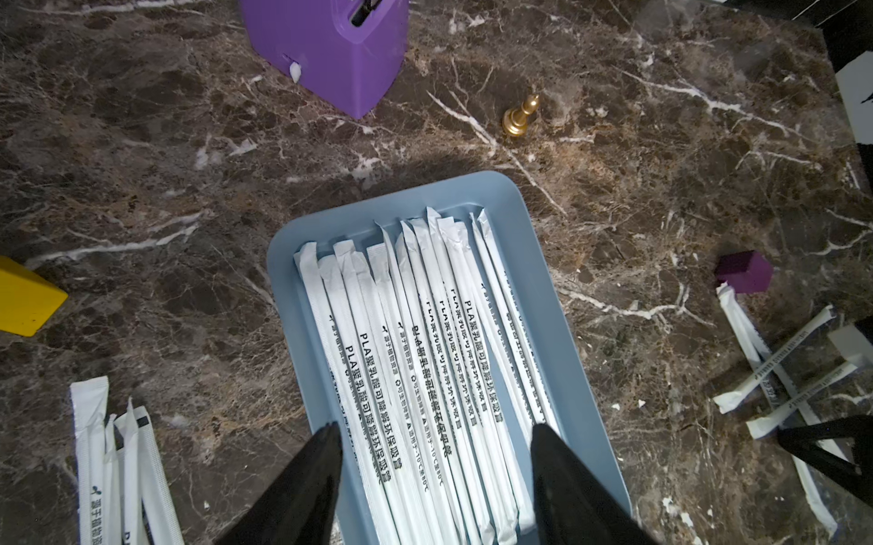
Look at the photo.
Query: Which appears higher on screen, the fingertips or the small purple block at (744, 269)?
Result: The small purple block at (744, 269).
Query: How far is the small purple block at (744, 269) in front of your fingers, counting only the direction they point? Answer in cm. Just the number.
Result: 20.8
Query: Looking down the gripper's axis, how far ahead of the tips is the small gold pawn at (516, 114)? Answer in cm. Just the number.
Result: 24.8
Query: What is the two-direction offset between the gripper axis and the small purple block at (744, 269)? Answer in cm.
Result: right: 31.6 and down: 5.4
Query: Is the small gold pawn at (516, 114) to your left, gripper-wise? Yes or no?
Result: No.
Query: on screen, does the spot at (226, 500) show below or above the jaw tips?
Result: Below.
